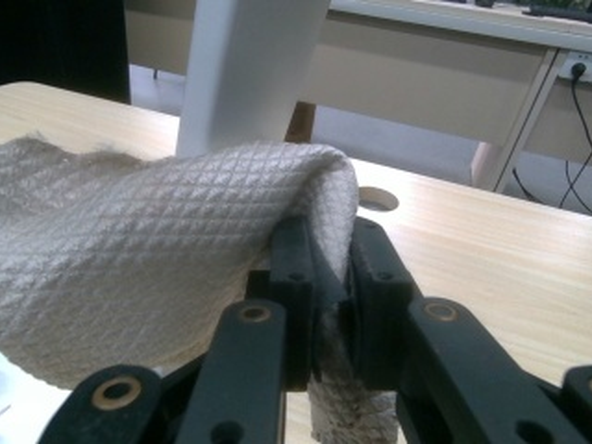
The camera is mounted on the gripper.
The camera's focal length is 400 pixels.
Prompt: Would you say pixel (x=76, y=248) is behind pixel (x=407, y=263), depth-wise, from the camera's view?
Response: nope

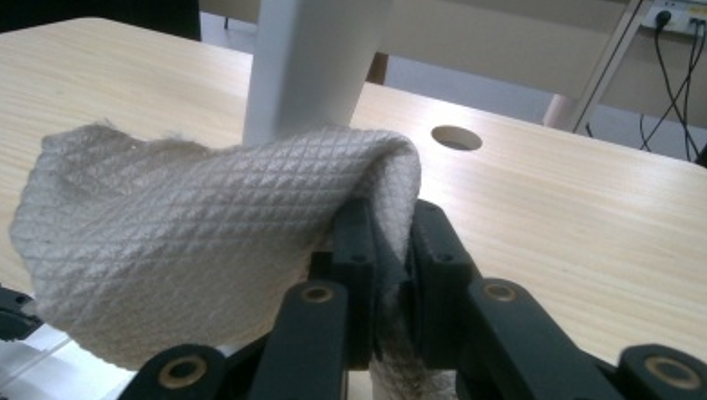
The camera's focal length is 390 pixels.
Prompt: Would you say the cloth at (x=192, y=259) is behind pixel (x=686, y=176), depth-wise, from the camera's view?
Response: nope

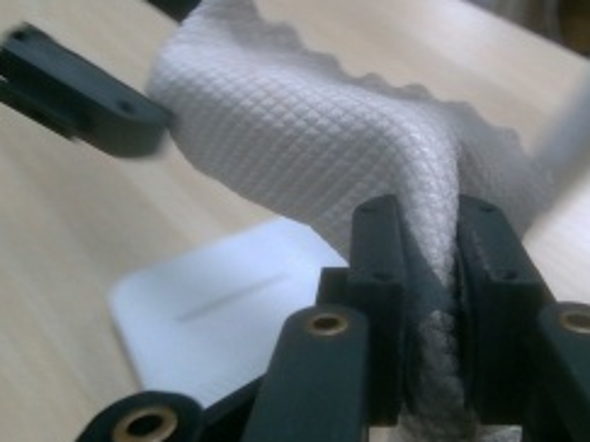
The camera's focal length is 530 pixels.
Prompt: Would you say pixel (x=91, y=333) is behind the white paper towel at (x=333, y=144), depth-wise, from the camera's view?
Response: yep

